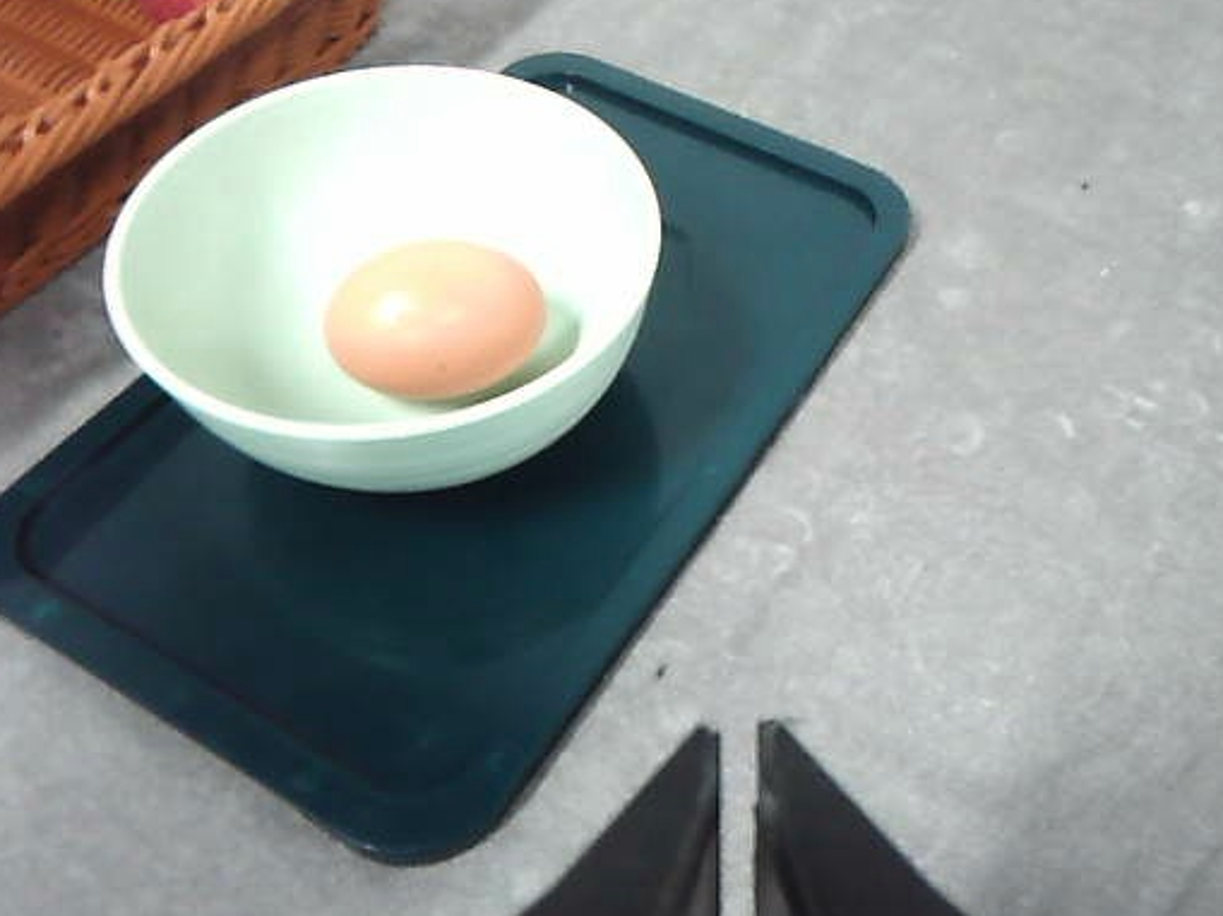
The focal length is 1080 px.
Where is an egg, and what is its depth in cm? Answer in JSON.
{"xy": [433, 318], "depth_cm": 28.2}
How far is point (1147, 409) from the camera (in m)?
0.333
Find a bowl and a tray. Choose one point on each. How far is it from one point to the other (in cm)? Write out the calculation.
Bowl: at (224, 287), depth: about 29.4 cm
Tray: at (671, 479), depth: about 30.7 cm
Gap in the image plane: about 13.0 cm
Depth gap = 30.7 - 29.4 = 1.3 cm
Straight-line distance = sqrt(gap in the image plane^2 + depth gap^2) = sqrt(13.0^2 + 1.3^2) = 13.1 cm
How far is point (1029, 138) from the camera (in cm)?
40.5
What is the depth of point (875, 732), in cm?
27.1
